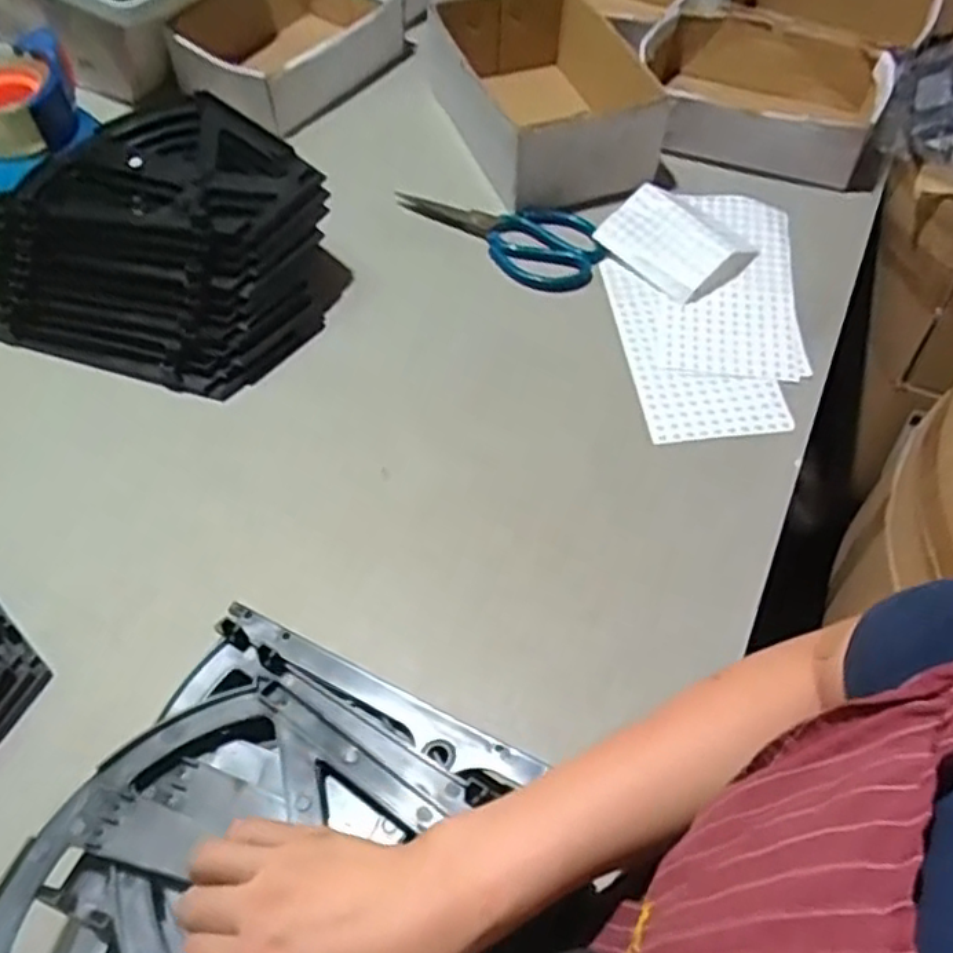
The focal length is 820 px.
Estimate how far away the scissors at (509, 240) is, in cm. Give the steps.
Edge pixels: (400, 204), (594, 225)
Real span parallel to the image plane ≈ 19.5 cm
Span in pixels = sqrt((594 - 400)^2 + (225 - 204)^2) = 195 px
Depth = focal length * real span / span in pixels = 820 * 19.5 / 195 = 82.0 cm
